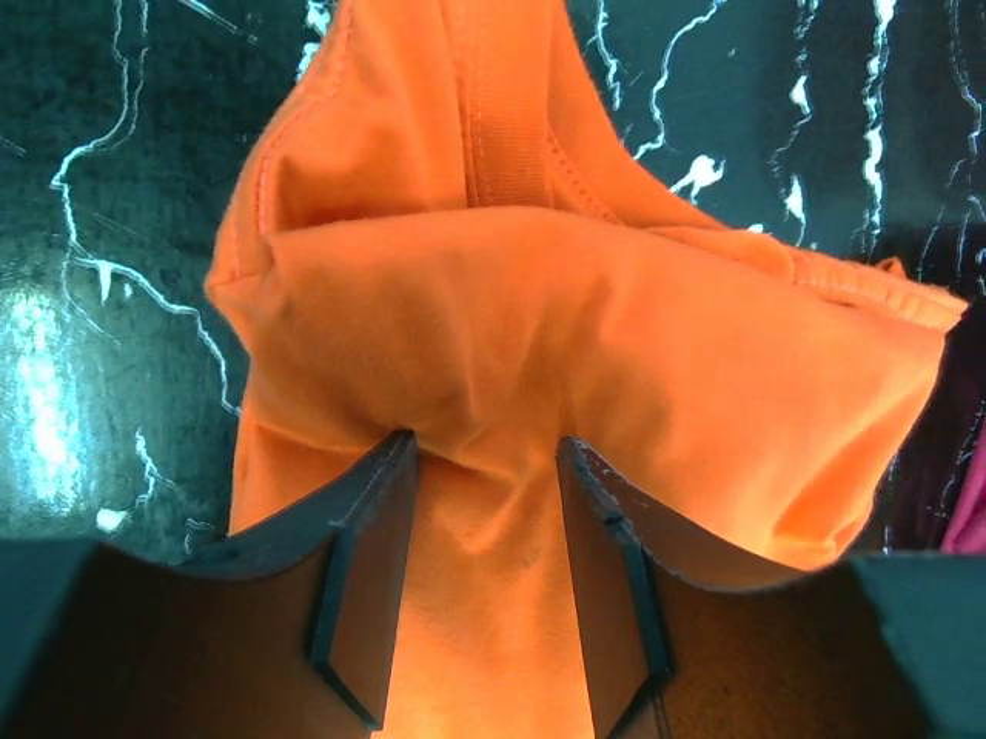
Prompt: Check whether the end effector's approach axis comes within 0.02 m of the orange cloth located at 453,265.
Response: No

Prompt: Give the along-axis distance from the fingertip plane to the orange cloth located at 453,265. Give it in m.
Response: Roughly 0.02 m

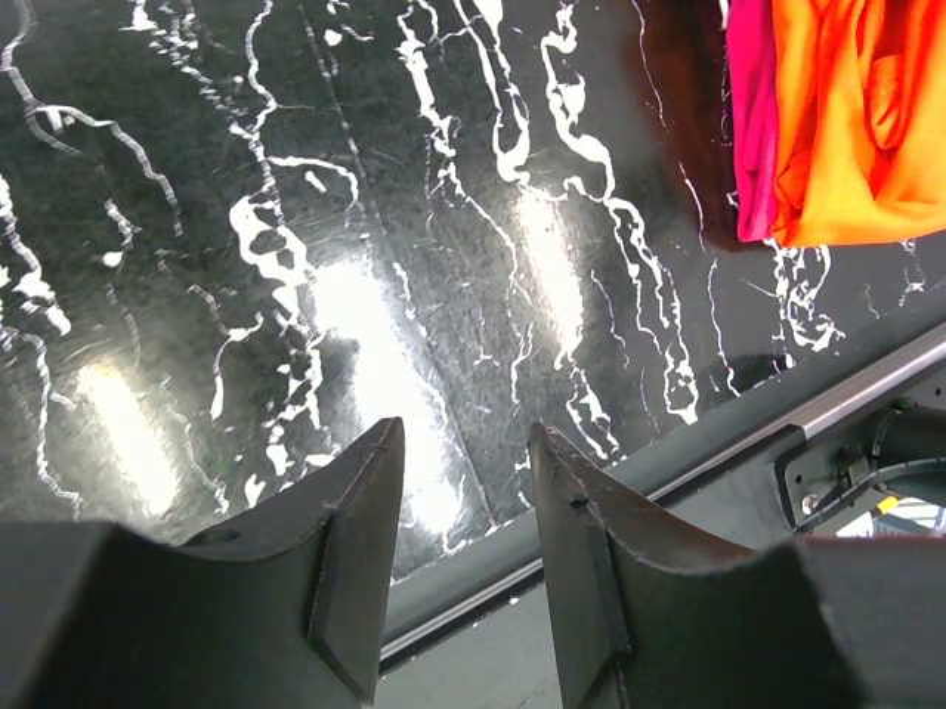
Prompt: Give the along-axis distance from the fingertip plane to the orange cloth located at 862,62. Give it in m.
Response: Roughly 0.21 m

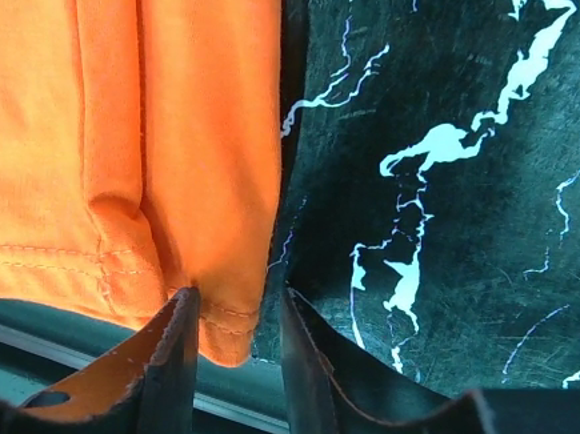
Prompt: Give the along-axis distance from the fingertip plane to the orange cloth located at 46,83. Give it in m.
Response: Roughly 0.03 m

